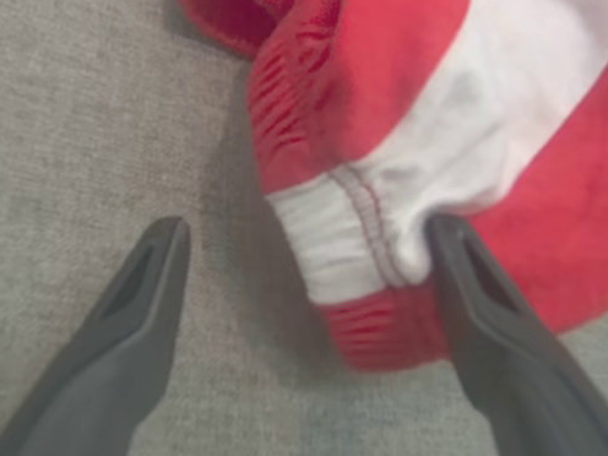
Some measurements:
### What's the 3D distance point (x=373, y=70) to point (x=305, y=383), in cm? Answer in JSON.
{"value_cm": 6.4}

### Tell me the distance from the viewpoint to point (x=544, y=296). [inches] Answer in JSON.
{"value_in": 4.4}

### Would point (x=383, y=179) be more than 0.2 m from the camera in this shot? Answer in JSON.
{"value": false}

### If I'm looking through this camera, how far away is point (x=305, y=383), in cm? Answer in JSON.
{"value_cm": 12.2}

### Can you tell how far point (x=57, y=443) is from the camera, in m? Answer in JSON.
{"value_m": 0.065}

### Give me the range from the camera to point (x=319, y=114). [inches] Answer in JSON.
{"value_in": 3.8}

